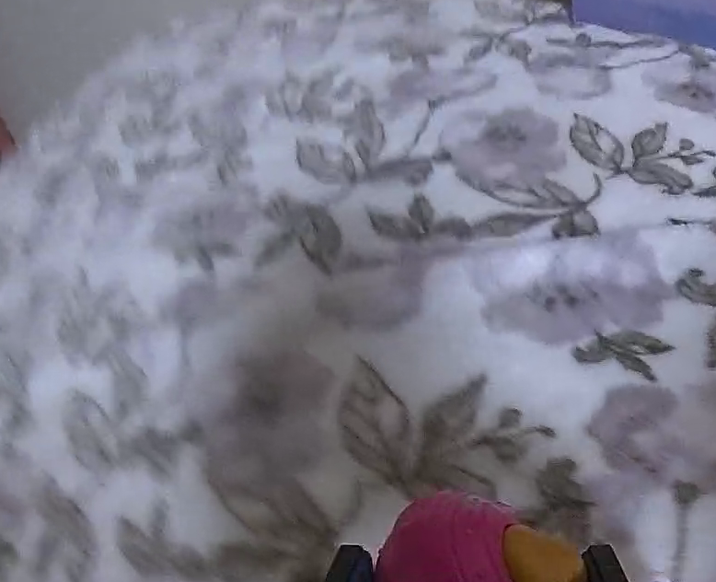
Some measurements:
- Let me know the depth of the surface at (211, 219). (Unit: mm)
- It's 309 mm away.
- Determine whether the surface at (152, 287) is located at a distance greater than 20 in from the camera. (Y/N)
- N
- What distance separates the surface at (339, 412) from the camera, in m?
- About 0.209 m.
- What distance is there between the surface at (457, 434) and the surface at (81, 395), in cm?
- Looks like 18.8 cm.
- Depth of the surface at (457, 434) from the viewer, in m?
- That's 0.191 m.
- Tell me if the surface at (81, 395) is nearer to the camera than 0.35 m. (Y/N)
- Y
